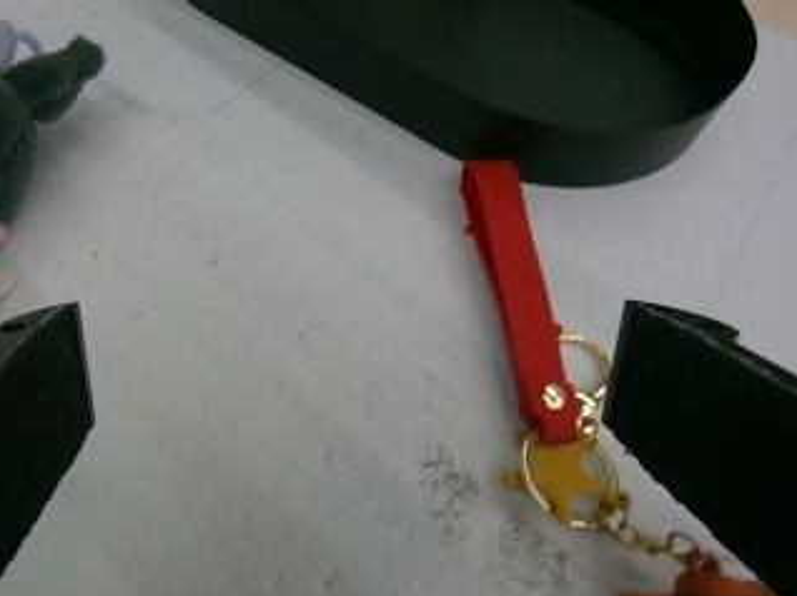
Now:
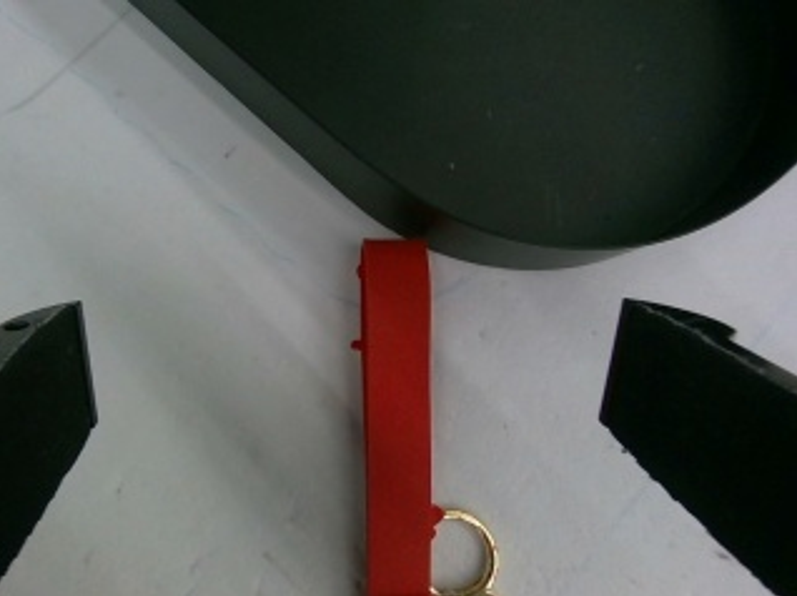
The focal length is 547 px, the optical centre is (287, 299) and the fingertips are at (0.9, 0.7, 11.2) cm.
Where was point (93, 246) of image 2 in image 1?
[269, 181]
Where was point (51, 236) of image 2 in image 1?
[237, 177]
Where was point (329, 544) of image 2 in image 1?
[477, 366]
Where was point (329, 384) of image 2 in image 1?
[453, 258]
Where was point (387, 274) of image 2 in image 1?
[488, 177]
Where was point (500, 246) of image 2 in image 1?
[577, 159]
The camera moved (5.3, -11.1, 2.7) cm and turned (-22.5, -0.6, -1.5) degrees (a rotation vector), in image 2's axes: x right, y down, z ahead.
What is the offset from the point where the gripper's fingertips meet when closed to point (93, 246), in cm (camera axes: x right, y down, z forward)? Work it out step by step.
Same point in image 1: (269, 181)
Lens distortion: small
Corrected for the turn = (269, 181) rotated by (22.5, 0.6, 1.5) degrees = (279, -80)
Parallax in y = -80 − 246 = -326 px
Pixels from centre = -80 − 299 = -379 px
Depth = (focal length × move down − pixels from centre × move ahead) / parallax = (547 × (-11.1) − (-379) × 2.7) / (-326) = (-6071.7 − (-1023.3)) / (-326) = -5048.4 / (-326) = 15.5 cm
Right of the camera = (x − centre x) × depth / focal length = (93 − 287) × 15.5 / 547 = -5.5 cm
Down from the camera = (y − centre y) × depth / focal length = (246 − 299) × 15.5 / 547 = -1.5 cm
Offset = (right, down, depth) − fingertips = (-5.5, -1.5, 15.5) − (0.9, 0.7, 11.2) = (-6.4, -2.2, 4.3) cm
Would closing now pinch that exact spot? no
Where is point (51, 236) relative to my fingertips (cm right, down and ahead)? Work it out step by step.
Same point in image 1: (237, 177)
Lens distortion: small
Corrected for the turn = (237, 177) rotated by (22.5, 0.6, 1.5) degrees = (241, -86)
Parallax in y = -86 − 236 = -322 px
Pixels from centre = -86 − 299 = -385 px
Depth = (focal length × move down − pixels from centre × move ahead) / parallax = (547 × (-11.1) − (-385) × 2.7) / (-322) = (-6071.7 − (-1039.5)) / (-322) = -5032.2 / (-322) = 15.6 cm
Right of the camera = (x − centre x) × depth / focal length = (51 − 287) × 15.6 / 547 = -6.7 cm
Down from the camera = (y − centre y) × depth / focal length = (236 − 299) × 15.6 / 547 = -1.8 cm
Offset = (right, down, depth) − fingertips = (-6.7, -1.8, 15.6) − (0.9, 0.7, 11.2) = (-7.6, -2.5, 4.4) cm
Would closing now pinch that exact spot? no
